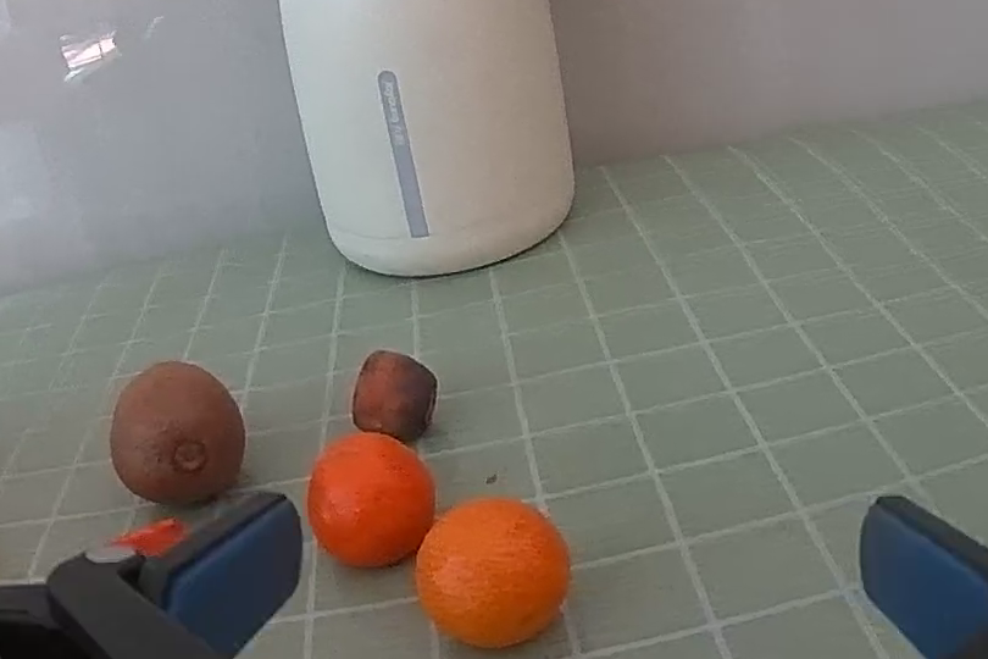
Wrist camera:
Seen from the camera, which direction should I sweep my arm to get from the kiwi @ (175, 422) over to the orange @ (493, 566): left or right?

right

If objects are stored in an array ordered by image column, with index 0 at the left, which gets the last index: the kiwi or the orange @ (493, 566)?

the orange

